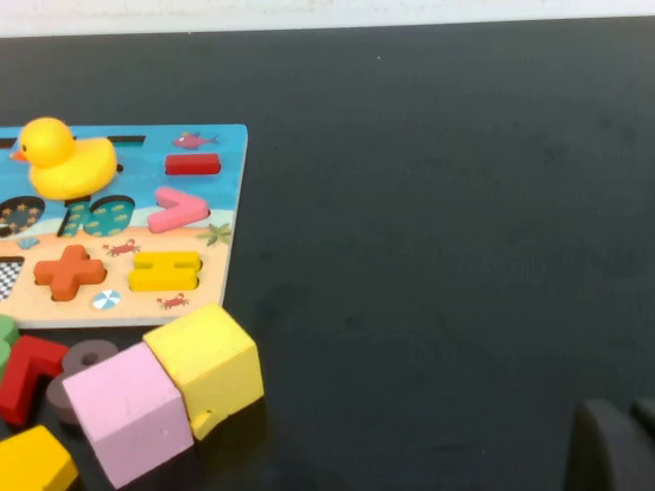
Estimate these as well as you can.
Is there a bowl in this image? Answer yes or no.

No.

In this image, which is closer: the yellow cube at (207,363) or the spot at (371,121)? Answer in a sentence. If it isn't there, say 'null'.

Of the yellow cube at (207,363) and the spot at (371,121), nearest the camera position is the yellow cube at (207,363).

